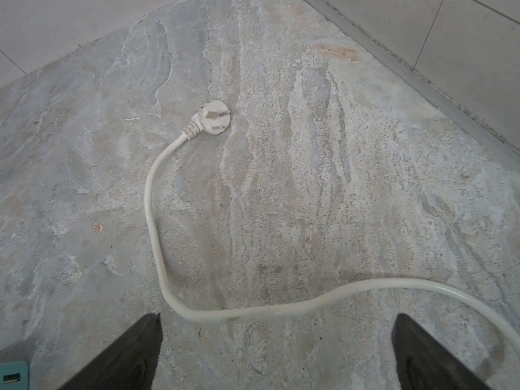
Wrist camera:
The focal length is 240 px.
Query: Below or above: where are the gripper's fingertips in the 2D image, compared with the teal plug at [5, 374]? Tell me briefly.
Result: The gripper's fingertips appear above the teal plug at [5, 374] in the 2D image.
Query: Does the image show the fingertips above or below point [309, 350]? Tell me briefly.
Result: In the image, the fingertips are above point [309, 350].
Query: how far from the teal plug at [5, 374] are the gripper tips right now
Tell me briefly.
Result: About 0.219 metres from the teal plug at [5, 374].
